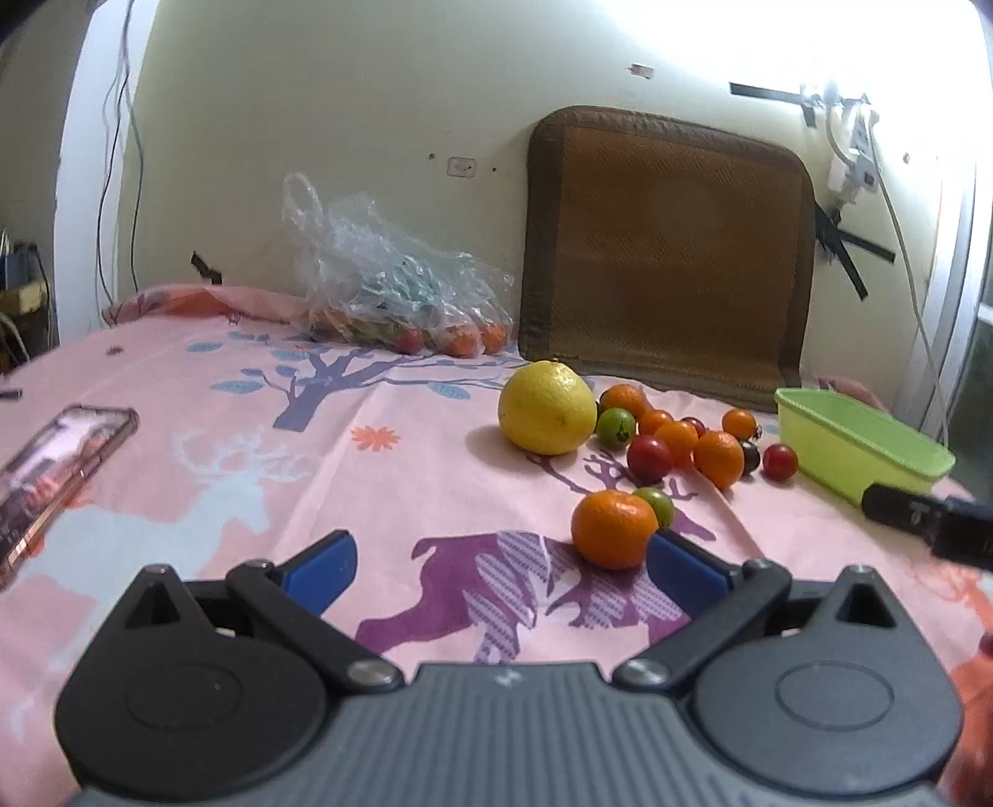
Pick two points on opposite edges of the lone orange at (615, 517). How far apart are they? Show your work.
Actual size ≈ 3.5 cm
Opposite edges: (595, 565), (627, 492)
Size in pixels = sqrt((627 - 595)^2 + (565 - 492)^2) = 80 px
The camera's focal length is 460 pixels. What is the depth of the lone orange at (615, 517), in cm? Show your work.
Depth = focal length * actual size / size in pixels = 460 * 3.5 / 80 = 20.1 cm
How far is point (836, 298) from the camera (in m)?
0.518
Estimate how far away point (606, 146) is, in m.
0.452
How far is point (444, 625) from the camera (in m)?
0.162
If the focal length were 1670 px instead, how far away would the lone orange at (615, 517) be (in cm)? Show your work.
Depth = focal length * actual size / size in pixels = 1670 * 3.5 / 80 = 73.1 cm
